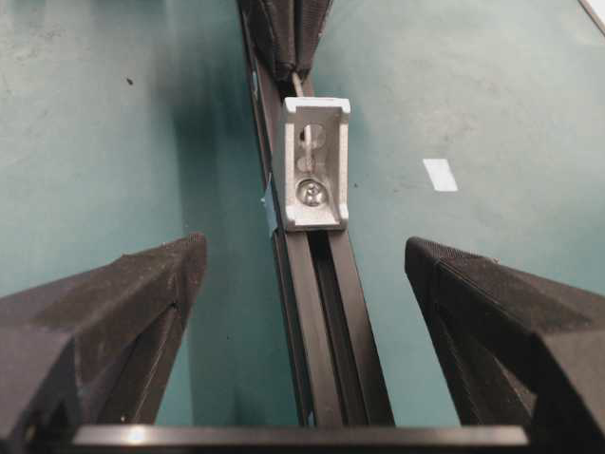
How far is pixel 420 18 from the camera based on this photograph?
0.321 metres

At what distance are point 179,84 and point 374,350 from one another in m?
0.156

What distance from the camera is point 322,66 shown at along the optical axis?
11.14 inches

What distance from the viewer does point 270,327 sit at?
0.642ft

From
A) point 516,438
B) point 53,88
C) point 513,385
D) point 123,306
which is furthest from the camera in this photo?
point 53,88

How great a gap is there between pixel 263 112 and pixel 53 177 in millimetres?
81

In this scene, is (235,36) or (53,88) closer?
(53,88)

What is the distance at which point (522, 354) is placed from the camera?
10.1 cm

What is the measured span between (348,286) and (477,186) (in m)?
0.110

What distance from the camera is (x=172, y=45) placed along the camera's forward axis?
0.273 meters

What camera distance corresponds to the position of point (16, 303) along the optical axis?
100mm

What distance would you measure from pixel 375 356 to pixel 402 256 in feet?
0.246

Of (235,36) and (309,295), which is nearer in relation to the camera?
(309,295)

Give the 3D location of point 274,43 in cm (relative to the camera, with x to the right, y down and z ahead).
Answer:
(-0.9, -6.1, 20.1)

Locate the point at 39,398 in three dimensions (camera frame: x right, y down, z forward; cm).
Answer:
(-3.9, 2.5, 8.8)

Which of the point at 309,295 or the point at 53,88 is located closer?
the point at 309,295

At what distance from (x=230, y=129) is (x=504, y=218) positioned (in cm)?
11.6

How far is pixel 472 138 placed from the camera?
0.885 feet

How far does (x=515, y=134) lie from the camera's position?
27.6 centimetres

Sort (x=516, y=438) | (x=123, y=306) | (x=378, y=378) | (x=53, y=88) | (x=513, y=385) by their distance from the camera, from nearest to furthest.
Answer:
(x=516, y=438)
(x=123, y=306)
(x=513, y=385)
(x=378, y=378)
(x=53, y=88)

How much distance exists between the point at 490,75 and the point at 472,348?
20.1 cm

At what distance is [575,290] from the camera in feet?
0.374

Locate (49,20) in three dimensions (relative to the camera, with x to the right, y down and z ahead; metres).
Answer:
(-0.113, -0.093, 0.268)
